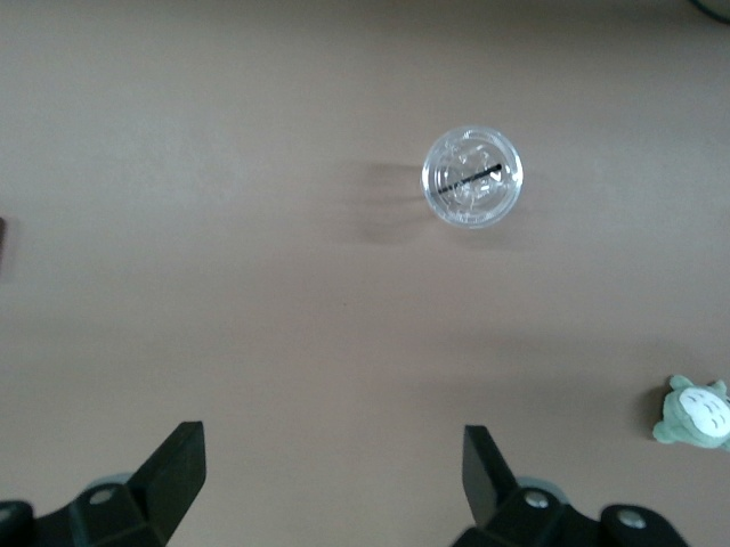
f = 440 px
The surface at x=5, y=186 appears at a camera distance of 0.557 metres.
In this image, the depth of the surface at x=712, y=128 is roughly 0.567 metres.
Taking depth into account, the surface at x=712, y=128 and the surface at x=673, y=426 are 0.393 metres apart.
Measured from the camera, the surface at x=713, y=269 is 0.587 metres away.
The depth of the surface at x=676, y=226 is 0.580 metres.
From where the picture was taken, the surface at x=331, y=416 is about 0.597 metres away.
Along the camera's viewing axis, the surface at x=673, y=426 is 0.573 metres out.
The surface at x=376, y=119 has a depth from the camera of 0.558 metres.
